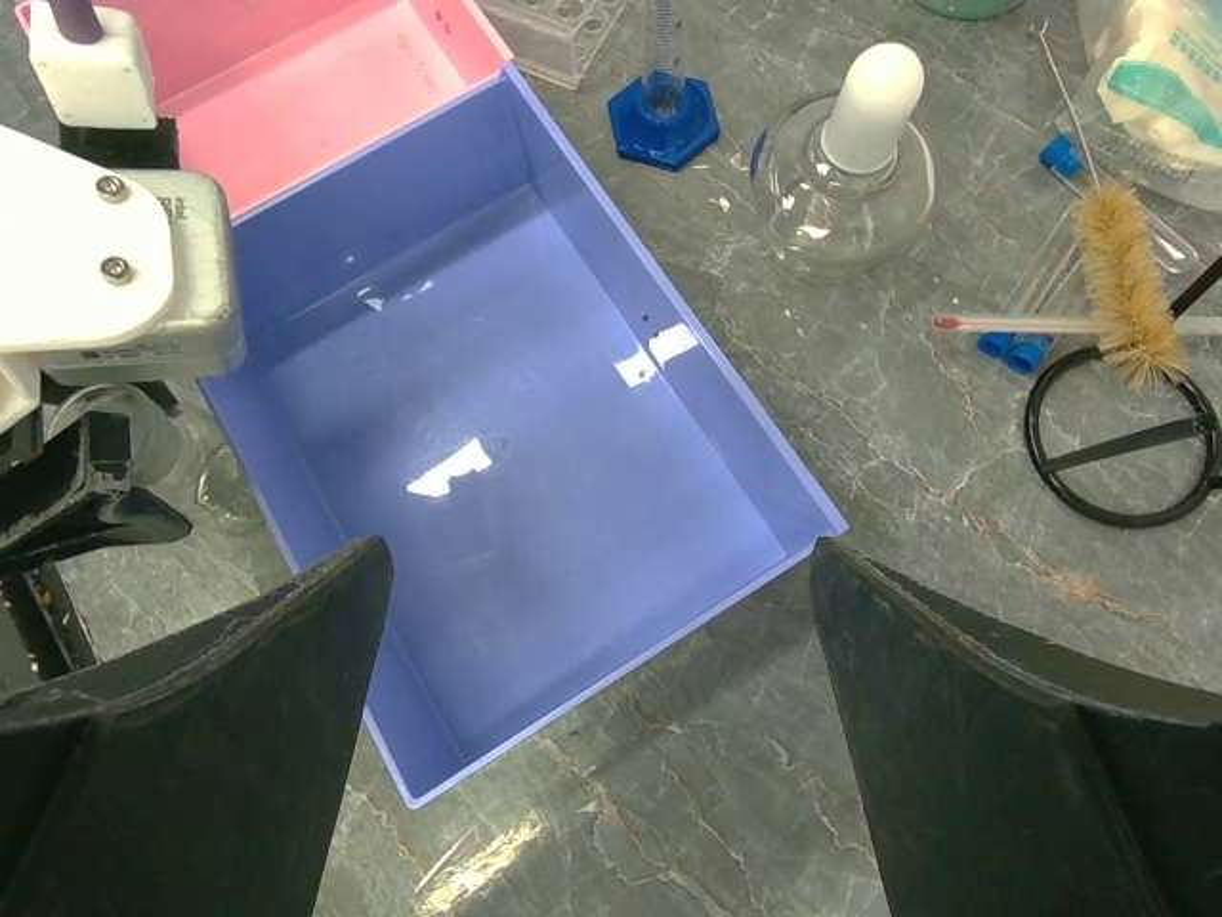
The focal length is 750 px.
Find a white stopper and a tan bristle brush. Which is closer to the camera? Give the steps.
White stopper: pixel (884, 85), depth ≈ 25.4 cm
Tan bristle brush: pixel (1138, 342), depth ≈ 29.8 cm
Compare the depths: 25.4 < 29.8
Closer: white stopper
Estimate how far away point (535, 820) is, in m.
0.30
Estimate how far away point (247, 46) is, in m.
0.38
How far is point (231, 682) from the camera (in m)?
0.09
